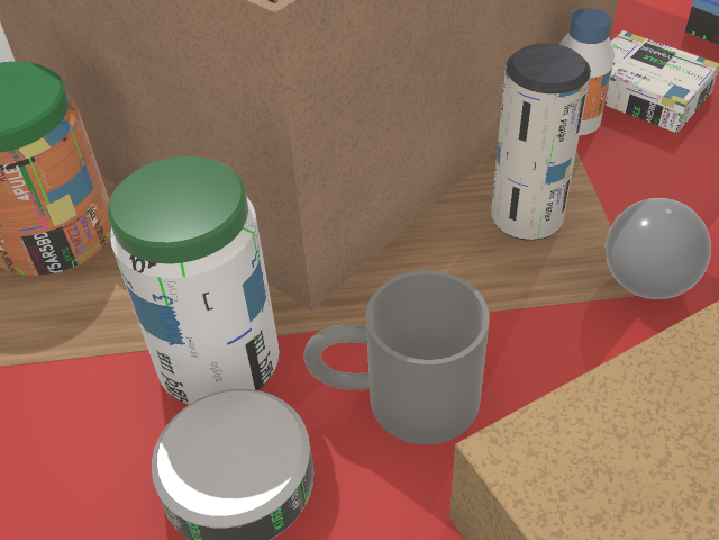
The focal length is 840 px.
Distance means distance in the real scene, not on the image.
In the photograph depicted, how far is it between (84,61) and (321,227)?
7.98 inches

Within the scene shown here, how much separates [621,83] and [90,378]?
18.54 inches

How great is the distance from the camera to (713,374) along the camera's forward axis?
42.7cm

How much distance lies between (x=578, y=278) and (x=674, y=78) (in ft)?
0.741

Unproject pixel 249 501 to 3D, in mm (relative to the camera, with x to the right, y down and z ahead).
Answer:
(-56, 118, 436)

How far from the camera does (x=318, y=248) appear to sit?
0.538 metres

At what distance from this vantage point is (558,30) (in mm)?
666

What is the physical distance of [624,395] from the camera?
420mm

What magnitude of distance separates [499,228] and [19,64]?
0.343m

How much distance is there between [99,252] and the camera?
0.615m

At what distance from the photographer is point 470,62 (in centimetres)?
57.8

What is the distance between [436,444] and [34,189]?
11.72 inches

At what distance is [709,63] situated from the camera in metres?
0.701

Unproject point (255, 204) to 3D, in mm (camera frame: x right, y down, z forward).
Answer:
(-65, -41, 533)

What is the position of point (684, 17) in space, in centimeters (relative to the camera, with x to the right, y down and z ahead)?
(31.7, -24.6, 80.9)

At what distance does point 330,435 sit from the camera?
501 mm

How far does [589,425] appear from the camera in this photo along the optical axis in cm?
40.9
